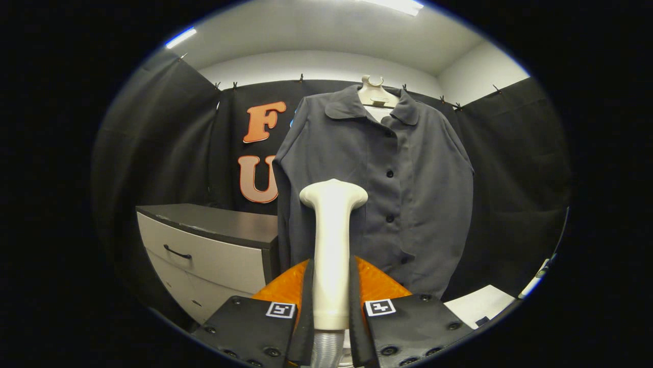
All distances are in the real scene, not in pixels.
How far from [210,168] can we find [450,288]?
203.5cm

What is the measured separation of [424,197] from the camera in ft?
1.02

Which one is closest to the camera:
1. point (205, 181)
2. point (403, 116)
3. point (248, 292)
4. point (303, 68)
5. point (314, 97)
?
point (248, 292)

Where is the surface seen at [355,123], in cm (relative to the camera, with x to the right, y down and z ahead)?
(5.4, -16.4, 32.7)

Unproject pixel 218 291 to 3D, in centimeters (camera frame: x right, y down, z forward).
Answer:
(-28.3, 29.1, 27.2)

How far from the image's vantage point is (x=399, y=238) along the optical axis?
0.971ft

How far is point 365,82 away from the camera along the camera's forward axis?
382 millimetres

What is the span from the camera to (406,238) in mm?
297

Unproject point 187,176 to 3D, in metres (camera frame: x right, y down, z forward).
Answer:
(-0.858, -0.097, 0.732)

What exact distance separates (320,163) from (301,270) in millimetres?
240

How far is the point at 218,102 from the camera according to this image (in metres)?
0.93

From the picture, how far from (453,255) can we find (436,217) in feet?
0.40

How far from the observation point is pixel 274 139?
3.127ft

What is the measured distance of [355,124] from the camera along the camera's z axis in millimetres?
327

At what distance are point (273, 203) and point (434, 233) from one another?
0.87 metres

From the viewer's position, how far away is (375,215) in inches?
12.17

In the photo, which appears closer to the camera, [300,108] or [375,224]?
[375,224]

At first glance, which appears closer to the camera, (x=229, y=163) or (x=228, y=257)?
(x=228, y=257)

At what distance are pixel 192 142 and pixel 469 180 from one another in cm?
131.8

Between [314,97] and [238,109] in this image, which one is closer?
[314,97]

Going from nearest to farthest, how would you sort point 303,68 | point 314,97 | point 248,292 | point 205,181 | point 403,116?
point 248,292 → point 403,116 → point 314,97 → point 205,181 → point 303,68

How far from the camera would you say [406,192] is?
311mm

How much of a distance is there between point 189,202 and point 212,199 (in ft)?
0.68
